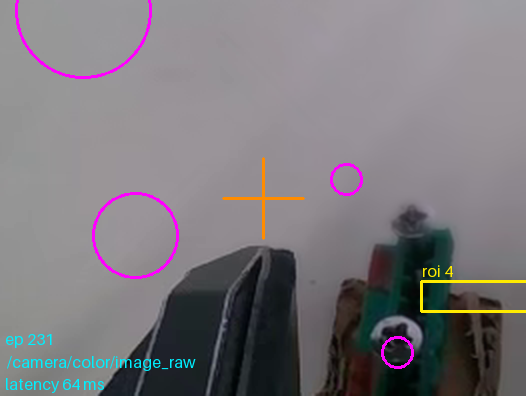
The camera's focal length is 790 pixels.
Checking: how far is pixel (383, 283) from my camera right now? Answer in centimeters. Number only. 11.5
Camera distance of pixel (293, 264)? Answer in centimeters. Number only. 8.7
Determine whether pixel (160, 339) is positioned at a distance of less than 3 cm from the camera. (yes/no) No.
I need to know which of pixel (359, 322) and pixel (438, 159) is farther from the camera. pixel (438, 159)
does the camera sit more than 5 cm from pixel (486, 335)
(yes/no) Yes.
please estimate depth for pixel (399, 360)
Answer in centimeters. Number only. 10.1
